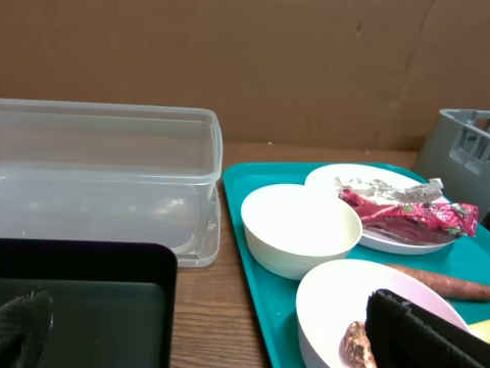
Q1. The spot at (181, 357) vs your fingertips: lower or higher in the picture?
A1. Lower

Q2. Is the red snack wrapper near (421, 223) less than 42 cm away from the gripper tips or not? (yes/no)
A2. Yes

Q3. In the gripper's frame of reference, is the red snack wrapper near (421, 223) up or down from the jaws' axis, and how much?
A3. 11.1 cm down

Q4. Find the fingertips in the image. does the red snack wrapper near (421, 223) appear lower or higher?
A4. Higher

